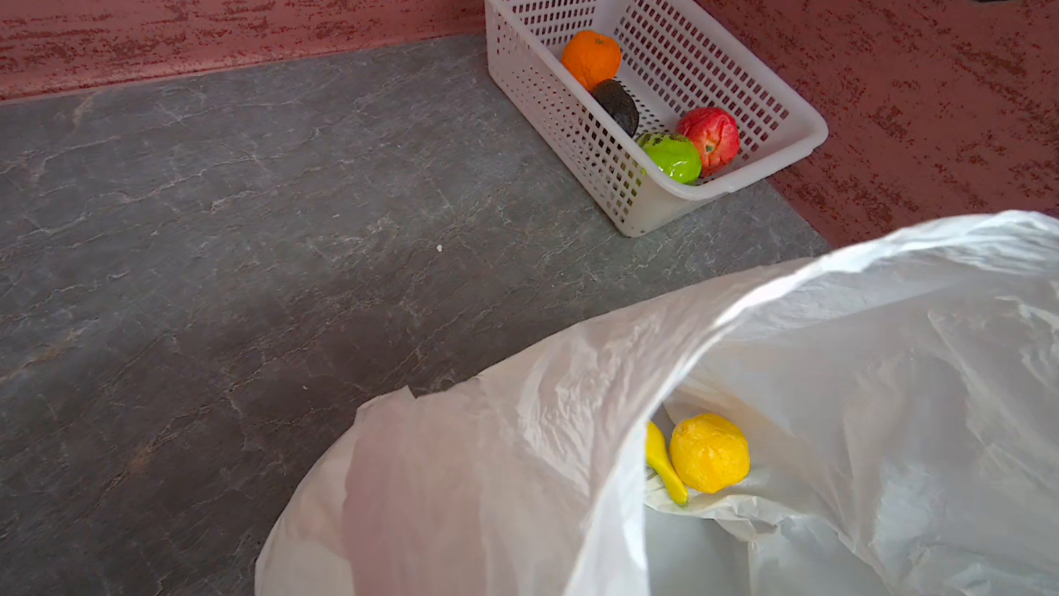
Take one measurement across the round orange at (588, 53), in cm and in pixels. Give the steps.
True size ≈ 6.6 cm
Opposite edges: (572, 37), (613, 77)
Size in pixels = √((613 − 572)² + (77 − 37)²) = 57 px
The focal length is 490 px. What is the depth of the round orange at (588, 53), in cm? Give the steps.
Distance from the camera = focal length × true size ÷ size in pixels = 490 × 6.6 ÷ 57 = 56.7 cm
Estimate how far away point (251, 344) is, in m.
0.375
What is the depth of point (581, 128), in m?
0.484
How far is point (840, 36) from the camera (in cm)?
58.1
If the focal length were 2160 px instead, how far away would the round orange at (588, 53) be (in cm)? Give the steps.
Distance from the camera = focal length × true size ÷ size in pixels = 2160 × 6.6 ÷ 57 = 250.1 cm
